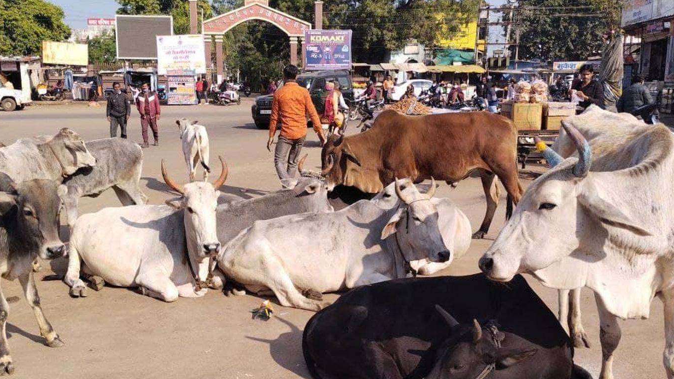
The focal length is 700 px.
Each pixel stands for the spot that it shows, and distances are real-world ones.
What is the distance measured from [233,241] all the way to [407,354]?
254 centimetres

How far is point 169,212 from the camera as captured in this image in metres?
6.16

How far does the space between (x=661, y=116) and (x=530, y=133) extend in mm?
12209

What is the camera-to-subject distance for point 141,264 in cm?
588

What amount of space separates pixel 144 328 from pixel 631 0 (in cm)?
2689

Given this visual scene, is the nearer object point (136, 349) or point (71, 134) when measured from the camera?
point (136, 349)

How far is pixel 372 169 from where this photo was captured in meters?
8.23

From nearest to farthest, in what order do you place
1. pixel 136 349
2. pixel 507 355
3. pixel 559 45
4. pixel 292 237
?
pixel 507 355, pixel 136 349, pixel 292 237, pixel 559 45

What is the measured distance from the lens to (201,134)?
442 inches

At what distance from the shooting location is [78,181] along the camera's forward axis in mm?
7498

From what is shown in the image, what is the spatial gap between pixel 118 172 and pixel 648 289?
606 centimetres

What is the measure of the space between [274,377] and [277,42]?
49684mm

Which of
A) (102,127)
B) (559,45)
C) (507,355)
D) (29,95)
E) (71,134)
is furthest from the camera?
(559,45)

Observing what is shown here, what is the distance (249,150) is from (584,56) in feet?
149

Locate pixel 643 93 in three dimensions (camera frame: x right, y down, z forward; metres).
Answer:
(4.53, -1.43, 10.68)

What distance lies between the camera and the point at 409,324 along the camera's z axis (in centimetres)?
376

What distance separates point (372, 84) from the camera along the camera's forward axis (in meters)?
27.8

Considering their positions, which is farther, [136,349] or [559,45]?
[559,45]

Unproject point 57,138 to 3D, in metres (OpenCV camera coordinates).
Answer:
(-2.89, -0.53, 7.05)

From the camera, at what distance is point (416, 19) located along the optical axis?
50.5 m

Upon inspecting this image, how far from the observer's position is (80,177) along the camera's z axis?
295 inches

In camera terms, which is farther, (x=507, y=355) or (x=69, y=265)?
(x=69, y=265)

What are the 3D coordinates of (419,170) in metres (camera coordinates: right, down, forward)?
(0.94, -0.22, 8.09)
